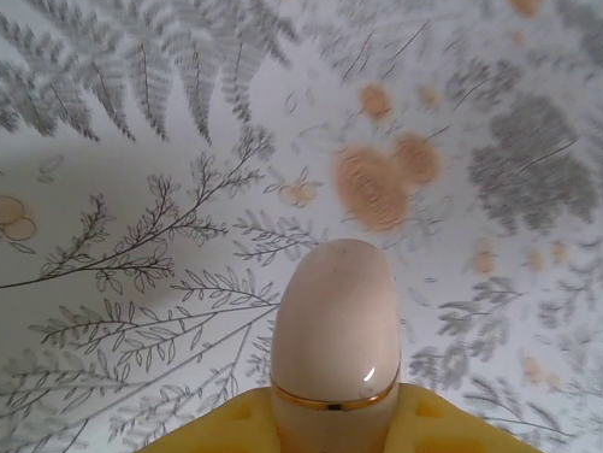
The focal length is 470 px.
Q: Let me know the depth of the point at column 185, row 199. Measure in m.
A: Approx. 0.18 m.
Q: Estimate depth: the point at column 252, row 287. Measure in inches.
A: Approx. 7 in.
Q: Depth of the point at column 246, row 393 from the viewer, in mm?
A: Approx. 82 mm.
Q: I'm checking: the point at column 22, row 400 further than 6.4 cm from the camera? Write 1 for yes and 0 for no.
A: 1
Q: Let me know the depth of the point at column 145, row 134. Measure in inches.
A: Approx. 7 in.
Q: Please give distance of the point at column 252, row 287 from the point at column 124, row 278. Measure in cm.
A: Approx. 5 cm.
